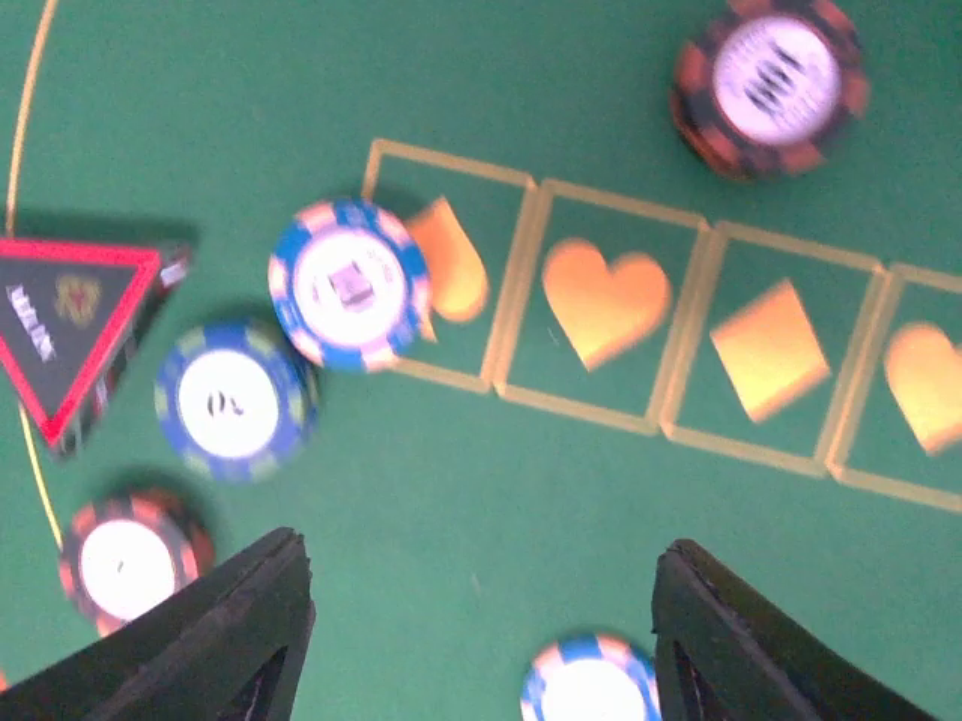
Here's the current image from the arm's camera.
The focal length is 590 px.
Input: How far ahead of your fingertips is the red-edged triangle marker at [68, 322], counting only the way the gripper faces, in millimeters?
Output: 67
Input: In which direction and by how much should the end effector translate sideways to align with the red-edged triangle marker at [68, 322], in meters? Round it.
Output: left: 0.11
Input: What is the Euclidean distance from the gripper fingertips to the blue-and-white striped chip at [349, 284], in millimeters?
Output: 80
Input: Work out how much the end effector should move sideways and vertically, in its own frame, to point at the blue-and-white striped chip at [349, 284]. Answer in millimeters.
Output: left: 35, then up: 25
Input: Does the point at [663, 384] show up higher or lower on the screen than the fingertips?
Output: higher
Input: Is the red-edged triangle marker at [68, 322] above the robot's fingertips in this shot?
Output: yes
